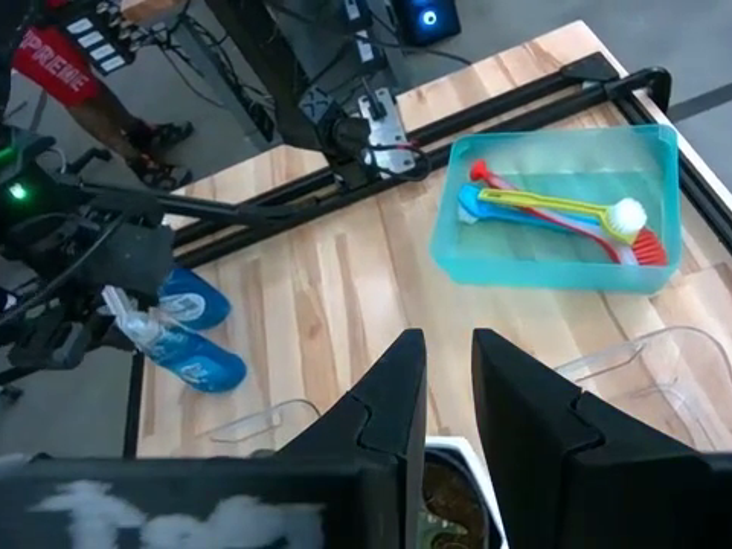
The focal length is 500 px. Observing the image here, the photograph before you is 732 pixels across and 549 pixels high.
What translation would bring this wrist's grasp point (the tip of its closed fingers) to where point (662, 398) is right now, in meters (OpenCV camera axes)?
(0.258, 0.099, 0.334)

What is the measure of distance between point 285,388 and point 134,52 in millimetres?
1473

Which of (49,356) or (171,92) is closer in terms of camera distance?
(49,356)

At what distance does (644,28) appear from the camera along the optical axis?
5.994 feet

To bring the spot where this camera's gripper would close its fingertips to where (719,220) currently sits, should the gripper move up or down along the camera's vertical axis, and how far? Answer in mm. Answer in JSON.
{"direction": "up", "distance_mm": 75}

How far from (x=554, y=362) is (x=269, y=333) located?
0.353m

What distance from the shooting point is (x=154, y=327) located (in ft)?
1.728

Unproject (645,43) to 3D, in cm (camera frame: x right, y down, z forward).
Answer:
(106.4, -87.9, 178.3)

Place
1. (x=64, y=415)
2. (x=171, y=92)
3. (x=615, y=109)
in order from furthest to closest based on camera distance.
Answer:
1. (x=171, y=92)
2. (x=64, y=415)
3. (x=615, y=109)

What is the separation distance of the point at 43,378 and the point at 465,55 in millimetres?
2155

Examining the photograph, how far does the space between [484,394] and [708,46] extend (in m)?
2.163

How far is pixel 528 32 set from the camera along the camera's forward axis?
2039 mm

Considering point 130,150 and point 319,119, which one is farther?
point 130,150

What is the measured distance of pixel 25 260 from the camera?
39.8 centimetres

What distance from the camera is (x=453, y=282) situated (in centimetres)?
58.8

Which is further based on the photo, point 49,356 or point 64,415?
point 64,415

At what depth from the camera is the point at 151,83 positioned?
2.800 m

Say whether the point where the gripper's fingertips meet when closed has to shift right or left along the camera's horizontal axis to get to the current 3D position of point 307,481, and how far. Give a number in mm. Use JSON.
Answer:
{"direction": "left", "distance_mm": 24}

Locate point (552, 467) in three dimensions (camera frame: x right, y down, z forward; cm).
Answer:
(2.5, 2.5, 6.4)

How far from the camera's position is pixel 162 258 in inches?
16.80

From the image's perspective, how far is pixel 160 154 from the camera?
7.948 ft

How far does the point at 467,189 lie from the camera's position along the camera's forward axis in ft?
1.990

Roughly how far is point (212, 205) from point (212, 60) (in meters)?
1.126

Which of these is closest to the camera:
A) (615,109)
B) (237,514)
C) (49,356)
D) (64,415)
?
(237,514)

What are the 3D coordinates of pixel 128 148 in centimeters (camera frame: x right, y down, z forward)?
(-99.5, -53.2, 218.2)

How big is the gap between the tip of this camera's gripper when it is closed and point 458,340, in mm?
452

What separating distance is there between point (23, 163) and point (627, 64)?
1977 mm
